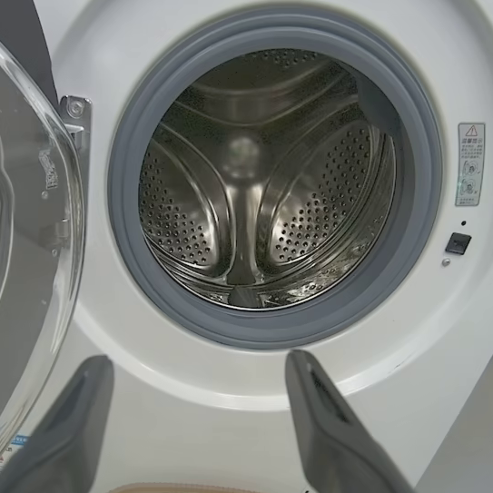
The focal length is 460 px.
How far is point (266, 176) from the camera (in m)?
0.742
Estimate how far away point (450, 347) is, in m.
0.508
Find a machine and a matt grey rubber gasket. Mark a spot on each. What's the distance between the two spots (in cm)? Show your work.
Machine: at (182, 173), depth ≈ 72.6 cm
Matt grey rubber gasket: at (295, 26), depth ≈ 37.1 cm
Gap across the image ≈ 11.8 cm
Depth gap = 72.6 - 37.1 = 35.5 cm
Total distance = sqrt(gap across the image^2 + depth gap^2) = sqrt(11.8^2 + 35.5^2) = 37.4 cm
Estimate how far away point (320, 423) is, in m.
0.088
